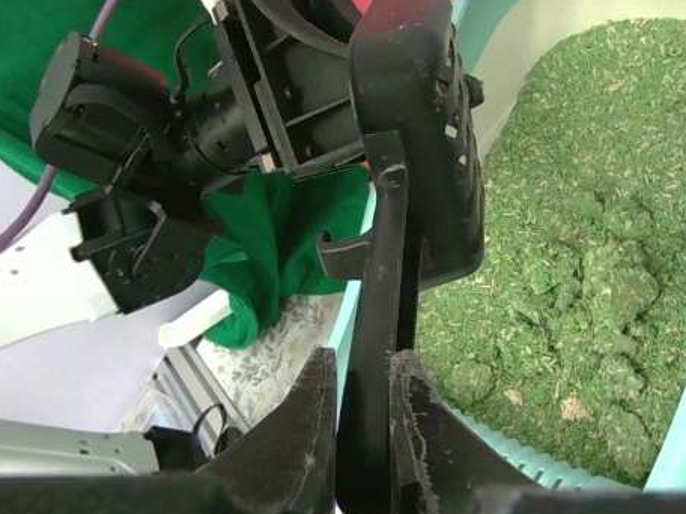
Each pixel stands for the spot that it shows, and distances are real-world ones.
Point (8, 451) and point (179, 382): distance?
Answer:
Around 0.376 meters, point to point.
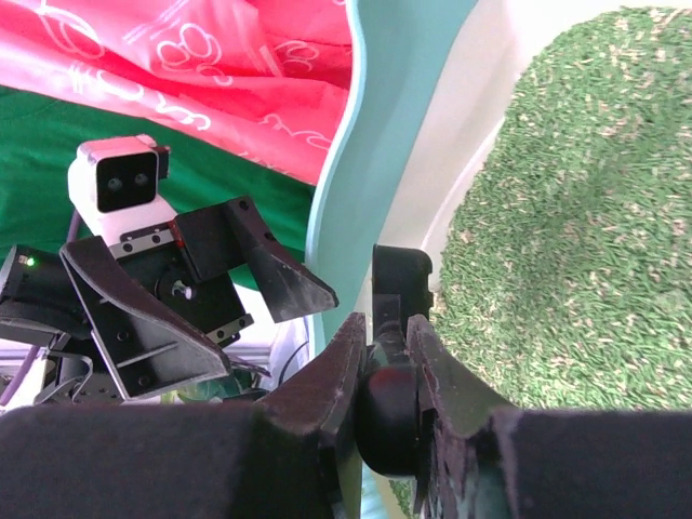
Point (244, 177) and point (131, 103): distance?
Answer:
Around 0.186 meters, point to point.
